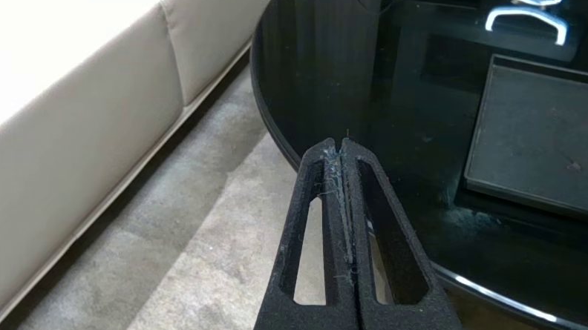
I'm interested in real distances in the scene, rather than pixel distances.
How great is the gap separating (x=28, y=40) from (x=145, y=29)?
194 millimetres

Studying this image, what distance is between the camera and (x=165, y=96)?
1017mm

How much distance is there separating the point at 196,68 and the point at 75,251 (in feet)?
1.54

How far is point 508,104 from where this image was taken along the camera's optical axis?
583 mm

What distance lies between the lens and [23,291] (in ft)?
2.46

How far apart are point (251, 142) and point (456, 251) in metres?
0.81

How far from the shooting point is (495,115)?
0.57 meters

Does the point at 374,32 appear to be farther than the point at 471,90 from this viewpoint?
Yes

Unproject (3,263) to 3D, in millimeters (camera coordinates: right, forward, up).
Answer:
(-426, 700, -145)

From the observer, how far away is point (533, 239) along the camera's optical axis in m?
0.44

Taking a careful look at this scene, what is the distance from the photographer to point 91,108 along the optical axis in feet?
2.62

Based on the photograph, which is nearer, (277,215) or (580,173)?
(580,173)

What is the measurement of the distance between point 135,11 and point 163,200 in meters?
0.41

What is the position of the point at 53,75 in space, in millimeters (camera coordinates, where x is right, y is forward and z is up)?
(-355, 716, 132)

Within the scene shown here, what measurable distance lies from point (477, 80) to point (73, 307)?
2.569ft

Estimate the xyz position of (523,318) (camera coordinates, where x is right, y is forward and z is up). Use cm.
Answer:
(18.8, 38.7, -12.6)

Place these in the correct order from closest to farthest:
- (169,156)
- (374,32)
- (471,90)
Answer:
(471,90), (374,32), (169,156)

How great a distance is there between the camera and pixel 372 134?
0.56m

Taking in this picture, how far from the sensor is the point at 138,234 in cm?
99.8

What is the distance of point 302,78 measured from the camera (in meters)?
0.64

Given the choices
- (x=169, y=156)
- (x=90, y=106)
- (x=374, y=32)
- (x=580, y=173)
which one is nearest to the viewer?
(x=580, y=173)

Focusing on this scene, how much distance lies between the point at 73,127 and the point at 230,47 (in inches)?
21.53

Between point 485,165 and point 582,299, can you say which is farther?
point 485,165
